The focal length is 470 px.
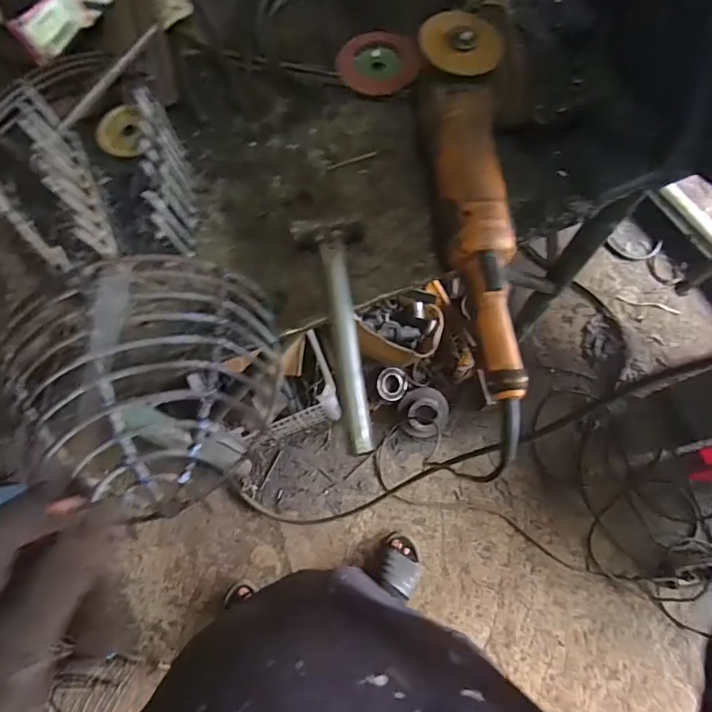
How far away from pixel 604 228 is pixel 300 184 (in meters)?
0.511

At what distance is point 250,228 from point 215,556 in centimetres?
102.4

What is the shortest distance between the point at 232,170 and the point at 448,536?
1.042 m

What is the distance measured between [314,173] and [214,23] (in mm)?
247

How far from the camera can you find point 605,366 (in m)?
1.327

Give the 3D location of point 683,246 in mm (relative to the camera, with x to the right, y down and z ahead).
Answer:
(976, -327, 1406)

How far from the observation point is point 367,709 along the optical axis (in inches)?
9.88

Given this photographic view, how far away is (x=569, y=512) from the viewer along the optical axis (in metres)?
1.242

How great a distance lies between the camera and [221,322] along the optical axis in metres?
0.391

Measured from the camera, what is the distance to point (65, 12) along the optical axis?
0.541 metres

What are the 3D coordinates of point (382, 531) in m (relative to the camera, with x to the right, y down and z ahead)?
(0.068, 0.457, 1.234)

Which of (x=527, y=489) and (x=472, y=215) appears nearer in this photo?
(x=472, y=215)

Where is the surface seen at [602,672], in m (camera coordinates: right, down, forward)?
(0.583, 0.747, 1.116)

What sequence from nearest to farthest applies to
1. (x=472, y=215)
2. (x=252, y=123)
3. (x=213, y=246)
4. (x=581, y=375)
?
(x=472, y=215) < (x=213, y=246) < (x=252, y=123) < (x=581, y=375)

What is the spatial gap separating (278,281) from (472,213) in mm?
203

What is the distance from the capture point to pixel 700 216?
141.0 centimetres

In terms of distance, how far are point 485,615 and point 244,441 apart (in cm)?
73.2

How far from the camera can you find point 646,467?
4.099 ft

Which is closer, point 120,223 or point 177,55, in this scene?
point 120,223

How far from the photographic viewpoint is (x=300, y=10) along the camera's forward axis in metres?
0.577

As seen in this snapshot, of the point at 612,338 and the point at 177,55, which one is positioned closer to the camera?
the point at 177,55

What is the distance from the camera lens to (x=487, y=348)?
40.9 cm

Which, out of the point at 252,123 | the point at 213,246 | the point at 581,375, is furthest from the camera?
the point at 581,375
